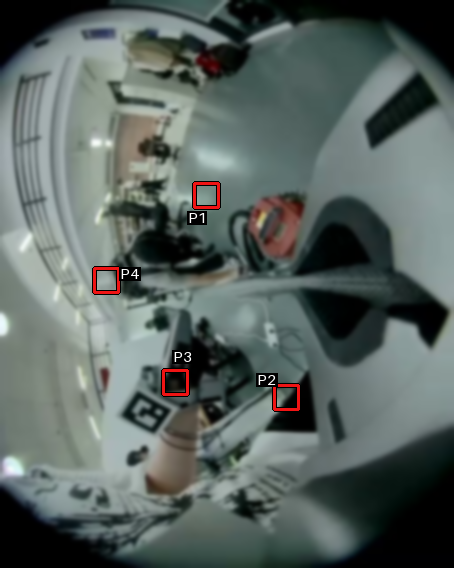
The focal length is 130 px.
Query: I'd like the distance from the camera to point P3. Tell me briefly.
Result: Close to 0.148m.
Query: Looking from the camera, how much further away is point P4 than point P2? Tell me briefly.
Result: Approximately 2.364m.
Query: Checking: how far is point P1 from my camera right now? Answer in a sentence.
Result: The camera is 1.604m from point P1.
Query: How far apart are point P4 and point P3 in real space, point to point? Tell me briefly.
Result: Roughly 4.887m in a straight line.
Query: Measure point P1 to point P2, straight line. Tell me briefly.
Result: Straight line: 2.558m.
